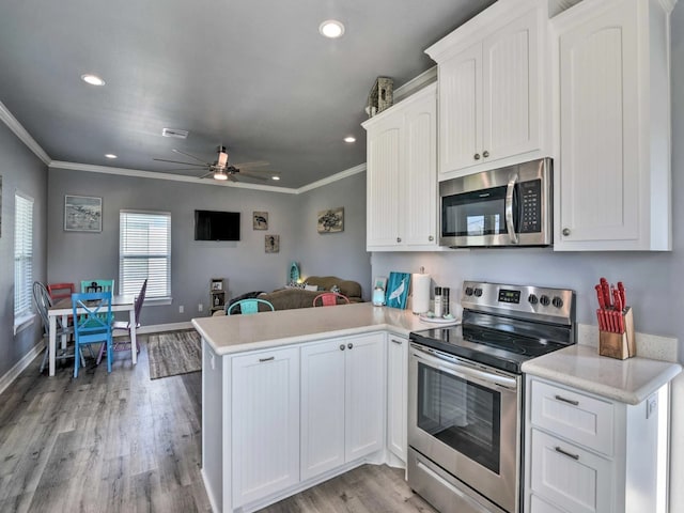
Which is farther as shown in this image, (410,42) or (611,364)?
(410,42)

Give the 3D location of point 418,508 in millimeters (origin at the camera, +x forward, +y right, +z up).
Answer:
(1916, 429, -1412)

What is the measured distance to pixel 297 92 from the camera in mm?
3020

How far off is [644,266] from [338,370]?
1.63 metres

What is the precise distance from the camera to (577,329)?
5.83 feet

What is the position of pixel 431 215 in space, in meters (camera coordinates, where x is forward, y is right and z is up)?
(2.35, 0.61, 0.28)

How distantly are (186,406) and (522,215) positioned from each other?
3180 millimetres

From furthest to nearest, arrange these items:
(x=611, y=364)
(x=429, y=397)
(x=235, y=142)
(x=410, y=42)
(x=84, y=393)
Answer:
(x=235, y=142), (x=84, y=393), (x=410, y=42), (x=429, y=397), (x=611, y=364)

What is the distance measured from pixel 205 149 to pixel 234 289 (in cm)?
300

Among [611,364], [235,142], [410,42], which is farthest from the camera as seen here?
[235,142]

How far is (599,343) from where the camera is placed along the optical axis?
1618 mm

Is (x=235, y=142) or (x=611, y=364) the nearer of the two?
(x=611, y=364)

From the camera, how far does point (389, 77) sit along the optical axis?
9.03 ft

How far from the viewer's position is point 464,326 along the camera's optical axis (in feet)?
7.27

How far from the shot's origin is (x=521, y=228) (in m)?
1.76

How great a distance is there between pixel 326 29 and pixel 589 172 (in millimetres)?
1716

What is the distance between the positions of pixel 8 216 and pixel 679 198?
5412mm

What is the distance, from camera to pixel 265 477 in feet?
6.03

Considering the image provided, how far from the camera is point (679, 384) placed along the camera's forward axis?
1.46m

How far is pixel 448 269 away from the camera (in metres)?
2.54

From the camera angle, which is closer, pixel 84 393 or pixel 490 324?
pixel 490 324

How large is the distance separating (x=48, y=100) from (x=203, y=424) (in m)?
3.31

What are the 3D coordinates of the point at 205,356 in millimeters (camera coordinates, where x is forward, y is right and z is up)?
(2031, -810, -594)
